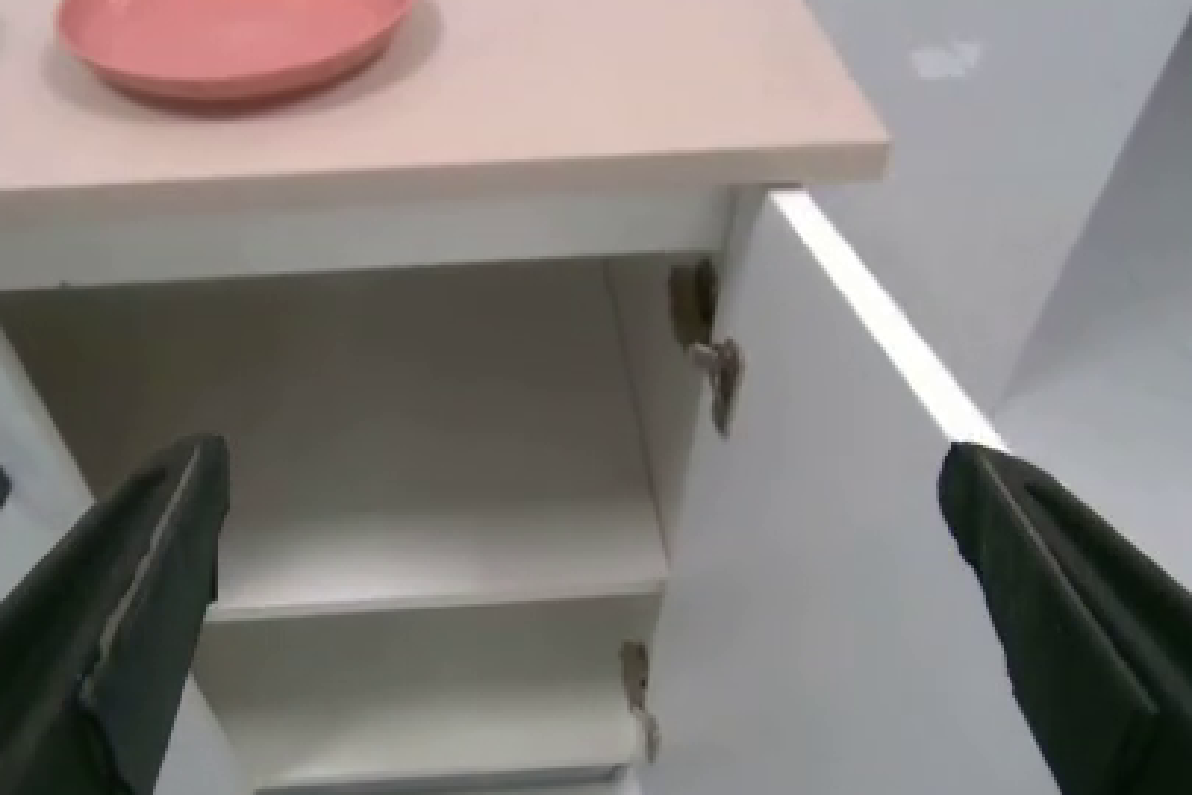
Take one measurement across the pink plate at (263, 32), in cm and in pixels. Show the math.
Real size ≈ 16.1 cm
Edges: (60, 32), (392, 32)
Size in pixels = 392 - 60 = 332 px
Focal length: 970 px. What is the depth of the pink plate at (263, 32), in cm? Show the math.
Distance = focal length · real size / size in pixels = 970 · 16.1 / 332 = 47.0 cm
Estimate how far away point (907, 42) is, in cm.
102.9
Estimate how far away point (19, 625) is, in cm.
9.0
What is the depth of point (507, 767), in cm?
92.9
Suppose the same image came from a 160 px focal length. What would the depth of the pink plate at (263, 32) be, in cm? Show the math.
Distance = focal length · real size / size in pixels = 160 · 16.1 / 332 = 7.8 cm
